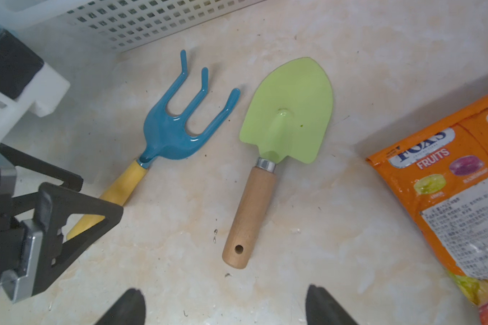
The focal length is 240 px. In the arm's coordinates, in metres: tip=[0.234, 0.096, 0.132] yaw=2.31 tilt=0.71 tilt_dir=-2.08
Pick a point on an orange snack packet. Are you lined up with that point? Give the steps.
Orange snack packet: pixel (482, 186)
Going straight down, the gripper lands at: (263, 245)
Offset right in the picture ≈ 0.144 m
Offset up in the picture ≈ 0.044 m
Picture right, in the arm's axes = (cos(yaw), sin(yaw)) = (cos(2.31), sin(2.31)) = (-0.674, 0.739)
Picture up, in the arm's axes = (-sin(yaw), cos(yaw)) = (-0.739, -0.674)
Move = offset right × picture right + offset up × picture up = 0.144 × (-0.674, 0.739) + 0.044 × (-0.739, -0.674) = (-0.130, 0.077) m
Target = tip + move = (0.234, 0.096) + (-0.130, 0.077) = (0.104, 0.173) m
Length of the move = √((-0.130)² + 0.077²) = 0.151 m
Lined up (within 0.02 m)? 0.151 ≥ 0.02, so no
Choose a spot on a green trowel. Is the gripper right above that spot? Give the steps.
Green trowel: pixel (287, 116)
Going straight down, the gripper lands at: (263, 245)
Offset right in the picture ≈ 0.025 m
Offset up in the picture ≈ 0.103 m
Picture right, in the arm's axes = (cos(yaw), sin(yaw)) = (cos(2.31), sin(2.31)) = (-0.674, 0.739)
Picture up, in the arm's axes = (-sin(yaw), cos(yaw)) = (-0.739, -0.674)
Move = offset right × picture right + offset up × picture up = 0.025 × (-0.674, 0.739) + 0.103 × (-0.739, -0.674) = (-0.093, -0.051) m
Target = tip + move = (0.234, 0.096) + (-0.093, -0.051) = (0.141, 0.045) m
Length of the move = √((-0.093)² + (-0.051)²) = 0.106 m
Lined up (within 0.02 m)? 0.106 ≥ 0.02, so no
